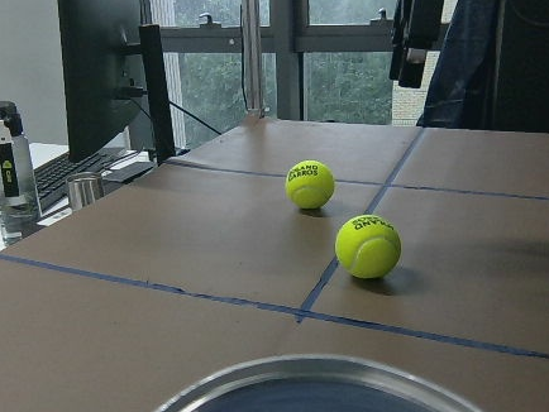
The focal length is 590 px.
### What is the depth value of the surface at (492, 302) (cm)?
Approximately 57.3cm.

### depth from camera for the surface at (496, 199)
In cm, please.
Approximately 83.9cm.

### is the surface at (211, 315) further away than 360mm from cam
Yes.

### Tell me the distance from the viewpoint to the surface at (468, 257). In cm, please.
Approximately 66.8cm.

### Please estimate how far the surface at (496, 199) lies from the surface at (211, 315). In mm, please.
Approximately 477mm.

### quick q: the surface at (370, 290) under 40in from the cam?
Yes.

